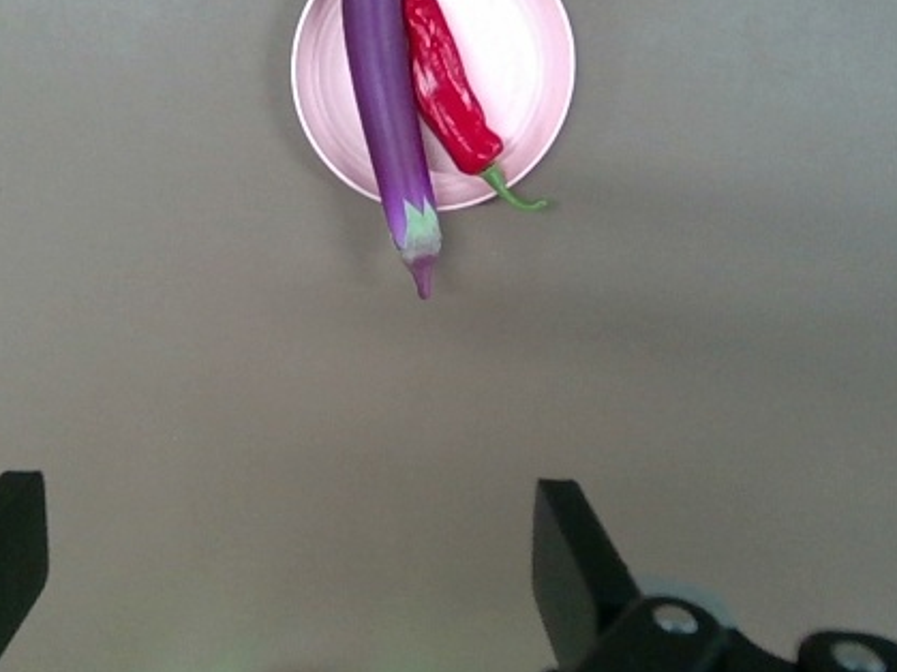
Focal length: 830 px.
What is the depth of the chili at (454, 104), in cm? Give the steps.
True size ≈ 15.4 cm
Endpoints: (402, 8), (507, 201)
Size in the image = √((507 - 402)² + (201 - 8)²) = 220 px
Depth = focal length × true size / size in the image = 830 × 15.4 / 220 = 58.1 cm
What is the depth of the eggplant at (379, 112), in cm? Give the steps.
True size ≈ 3.9 cm
Endpoints: (359, 116), (416, 107)
Size in the image = √((416 - 359)² + (116 - 107)²) = 58 px
Depth = focal length × true size / size in the image = 830 × 3.9 / 58 = 55.8 cm
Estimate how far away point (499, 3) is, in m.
0.589
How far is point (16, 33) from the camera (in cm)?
59.1
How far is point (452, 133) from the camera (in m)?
0.570
